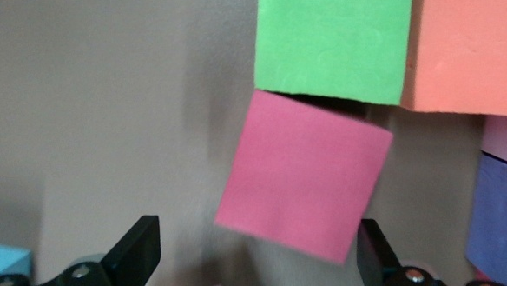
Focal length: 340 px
**I'm the arm. In my wrist camera, how far is the pink block near (307,163) above or below where I'm pointing?**
Offset is 43 millimeters up.

**to point at the sky blue block near (20,257) how must the gripper move in left right and up down**
149 millimeters left and 33 millimeters down.

**how much sideways and how much vertical for the gripper to target the orange block near (481,55)**
I'd say 87 millimeters right and 86 millimeters up.

**Give the horizontal offset in the image from the fingertips to the green block near (334,1).**
Roughly 31 millimeters right.

**Gripper vs the green block near (334,1) in the camera picture: move up or move down to point straight at it?**
Direction: up.

**What's the horizontal offset of the pink block near (307,163) from the tool tip in this view?**
21 millimeters right, roughly.

